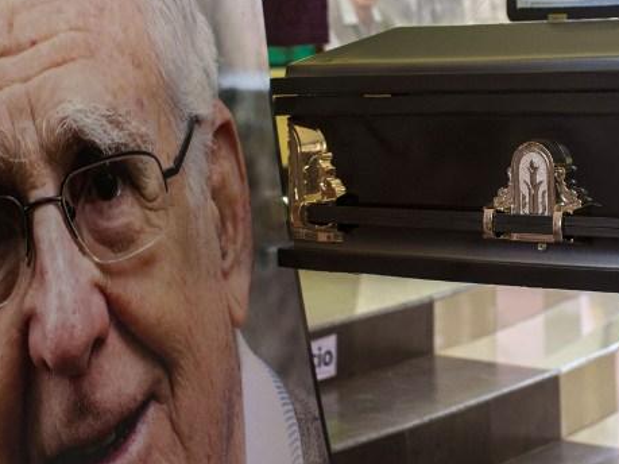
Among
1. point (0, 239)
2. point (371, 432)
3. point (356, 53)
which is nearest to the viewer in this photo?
point (0, 239)

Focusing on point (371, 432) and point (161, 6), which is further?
point (371, 432)

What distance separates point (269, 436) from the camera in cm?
238

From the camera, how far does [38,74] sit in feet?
6.53

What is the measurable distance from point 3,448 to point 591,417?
2255 mm

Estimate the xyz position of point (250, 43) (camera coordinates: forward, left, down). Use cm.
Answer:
(241, 10, -30)

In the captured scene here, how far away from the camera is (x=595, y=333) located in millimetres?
4338

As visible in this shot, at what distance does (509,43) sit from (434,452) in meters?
1.34

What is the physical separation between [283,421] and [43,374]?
21.4 inches

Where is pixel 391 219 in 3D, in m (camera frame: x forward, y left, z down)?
(2.26, -0.12, -0.02)

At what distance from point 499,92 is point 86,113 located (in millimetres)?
575

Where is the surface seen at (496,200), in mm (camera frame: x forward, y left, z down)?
(2121, -266, -45)

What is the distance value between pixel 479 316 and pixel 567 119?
2132 millimetres

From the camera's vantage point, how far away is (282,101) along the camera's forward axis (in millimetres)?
2394

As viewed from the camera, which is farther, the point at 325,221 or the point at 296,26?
the point at 296,26

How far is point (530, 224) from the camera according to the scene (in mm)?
2058

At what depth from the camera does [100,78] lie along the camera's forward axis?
2.08 metres

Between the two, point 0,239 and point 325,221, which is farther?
point 325,221

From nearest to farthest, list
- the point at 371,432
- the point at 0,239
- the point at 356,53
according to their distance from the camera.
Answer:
the point at 0,239 → the point at 356,53 → the point at 371,432

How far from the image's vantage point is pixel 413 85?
2192 mm

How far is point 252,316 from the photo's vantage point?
239 centimetres

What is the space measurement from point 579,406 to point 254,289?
166 cm

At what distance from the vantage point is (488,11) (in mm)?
6366
